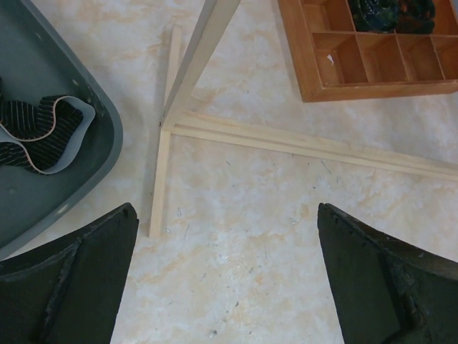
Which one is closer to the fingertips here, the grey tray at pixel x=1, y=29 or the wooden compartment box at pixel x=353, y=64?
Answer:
The grey tray is the closer one.
